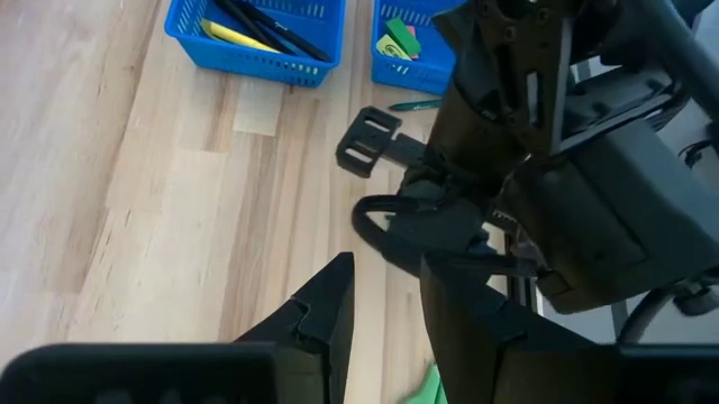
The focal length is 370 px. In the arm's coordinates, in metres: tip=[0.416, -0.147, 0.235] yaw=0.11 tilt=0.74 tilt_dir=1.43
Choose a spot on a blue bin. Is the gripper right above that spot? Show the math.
Blue bin: pixel (312, 17)
Spot straight below the gripper: (308, 312)
Offset right in the picture ≈ -0.013 m
Offset up in the picture ≈ 0.317 m
Picture right, in the arm's axes = (cos(yaw), sin(yaw)) = (cos(0.11), sin(0.11)) = (0.994, 0.110)
Picture up, in the arm's axes = (-sin(yaw), cos(yaw)) = (-0.110, 0.994)
Move = offset right × picture right + offset up × picture up = -0.013 × (0.994, 0.110) + 0.317 × (-0.110, 0.994) = (-0.048, 0.314) m
New position = tip + move = (0.416, -0.147) + (-0.048, 0.314) = (0.368, 0.167) m
Length of the move = √((-0.048)² + 0.314²) = 0.318 m
Lined up (within 0.02 m)? 0.318 ≥ 0.02, so no
